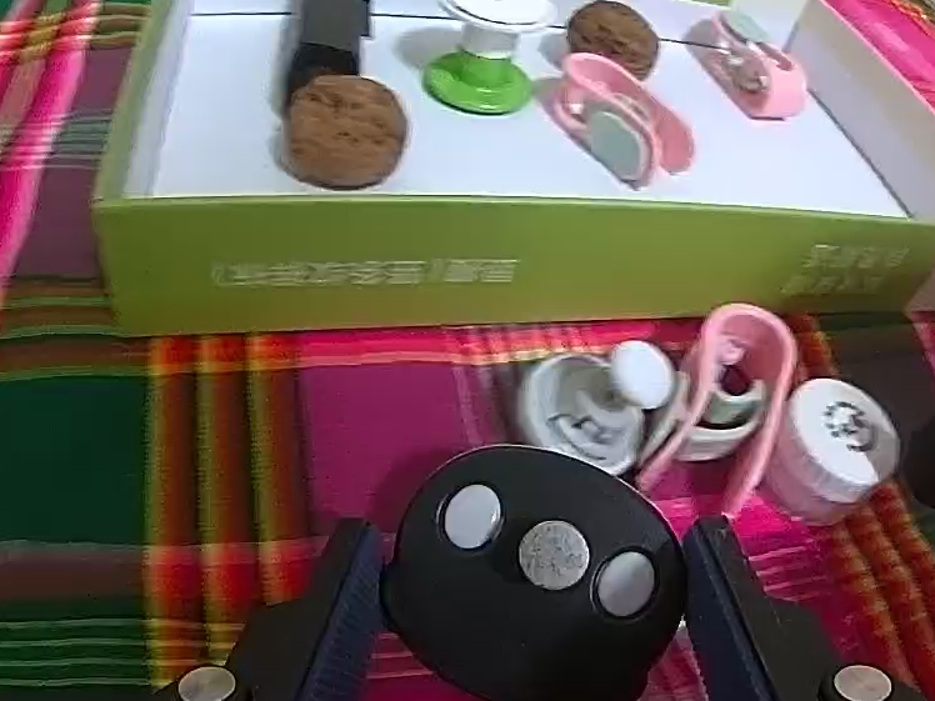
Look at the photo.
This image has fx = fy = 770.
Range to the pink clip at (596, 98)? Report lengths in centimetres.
21.1 cm.
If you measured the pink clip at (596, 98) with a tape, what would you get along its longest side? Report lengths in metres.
0.044 m.
